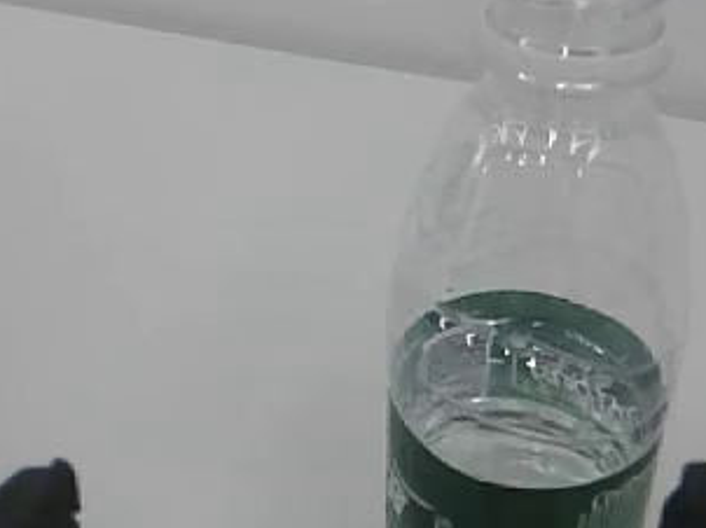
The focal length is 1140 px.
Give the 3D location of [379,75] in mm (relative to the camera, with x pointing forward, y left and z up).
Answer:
(535, -13, 88)

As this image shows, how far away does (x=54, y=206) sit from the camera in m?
0.447

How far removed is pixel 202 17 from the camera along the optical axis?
587 millimetres

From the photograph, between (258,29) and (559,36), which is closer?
(559,36)

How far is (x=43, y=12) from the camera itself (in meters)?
0.594

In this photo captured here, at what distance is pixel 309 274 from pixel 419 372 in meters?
0.189

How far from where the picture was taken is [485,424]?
216 millimetres

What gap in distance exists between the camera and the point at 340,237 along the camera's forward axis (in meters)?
0.426

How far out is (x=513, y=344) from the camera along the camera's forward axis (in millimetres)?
212

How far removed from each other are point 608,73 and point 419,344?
0.065 metres

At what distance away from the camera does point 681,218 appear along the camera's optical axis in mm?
436

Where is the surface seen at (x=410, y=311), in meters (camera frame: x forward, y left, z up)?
(0.223, -0.011, -0.009)

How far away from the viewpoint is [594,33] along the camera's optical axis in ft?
0.604

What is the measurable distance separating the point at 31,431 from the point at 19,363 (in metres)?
0.033

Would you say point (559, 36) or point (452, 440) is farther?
point (452, 440)

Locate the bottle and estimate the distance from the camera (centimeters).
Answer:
(543,447), 21.4 centimeters

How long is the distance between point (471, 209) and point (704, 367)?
185 mm

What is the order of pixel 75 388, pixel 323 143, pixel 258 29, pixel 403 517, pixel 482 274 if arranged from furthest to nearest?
pixel 258 29 → pixel 323 143 → pixel 75 388 → pixel 403 517 → pixel 482 274
